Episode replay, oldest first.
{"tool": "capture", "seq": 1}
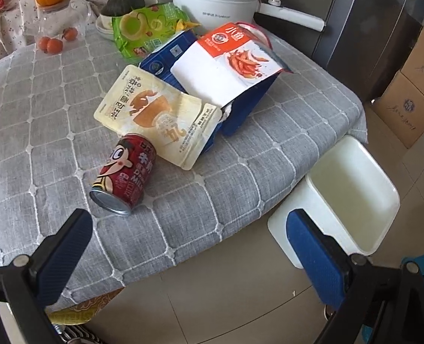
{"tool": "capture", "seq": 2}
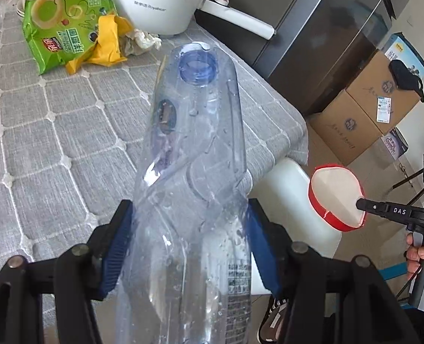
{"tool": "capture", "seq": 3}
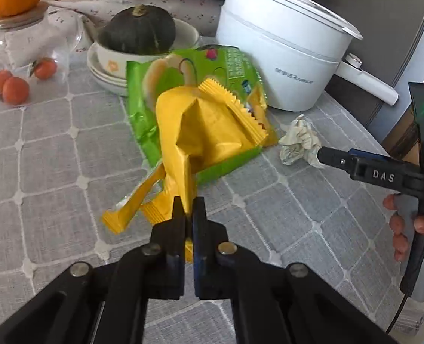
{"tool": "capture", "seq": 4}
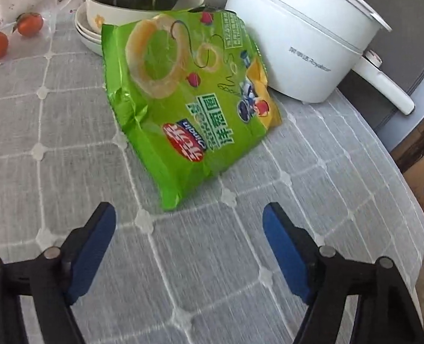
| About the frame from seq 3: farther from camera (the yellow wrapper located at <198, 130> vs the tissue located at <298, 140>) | the tissue |
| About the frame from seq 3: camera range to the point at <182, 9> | 37.5 cm |
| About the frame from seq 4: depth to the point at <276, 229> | 9.9 cm |
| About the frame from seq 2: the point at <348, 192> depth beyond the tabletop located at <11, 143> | 15.9 cm |
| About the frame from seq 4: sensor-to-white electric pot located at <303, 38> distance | 21.6 cm |
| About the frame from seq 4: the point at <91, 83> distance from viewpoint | 19.6 cm |
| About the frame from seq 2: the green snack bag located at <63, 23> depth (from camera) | 25.4 cm |
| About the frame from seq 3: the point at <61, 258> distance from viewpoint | 14.9 cm |
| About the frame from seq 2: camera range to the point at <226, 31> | 68.6 cm |
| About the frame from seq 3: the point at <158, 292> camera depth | 6.6 cm |
